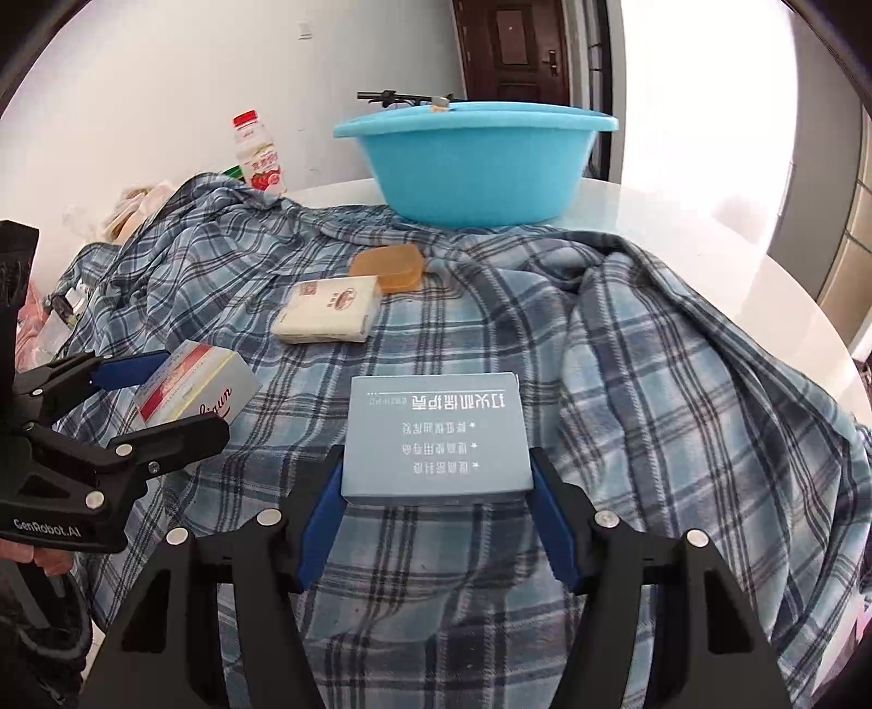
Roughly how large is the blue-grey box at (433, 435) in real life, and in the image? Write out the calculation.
Real size ~ 6.1 cm
Edges: (345, 438), (526, 433)
Size in pixels = sqrt((526 - 345)**2 + (438 - 433)**2) = 181 px
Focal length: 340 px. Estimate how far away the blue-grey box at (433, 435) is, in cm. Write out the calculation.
Depth = focal length * real size / size in pixels = 340 * 6.1 / 181 = 11.5 cm
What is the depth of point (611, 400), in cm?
16.4
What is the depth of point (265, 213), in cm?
40.6
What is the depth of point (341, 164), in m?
1.30
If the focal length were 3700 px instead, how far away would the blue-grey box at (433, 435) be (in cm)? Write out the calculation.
Depth = focal length * real size / size in pixels = 3700 * 6.1 / 181 = 124.7 cm
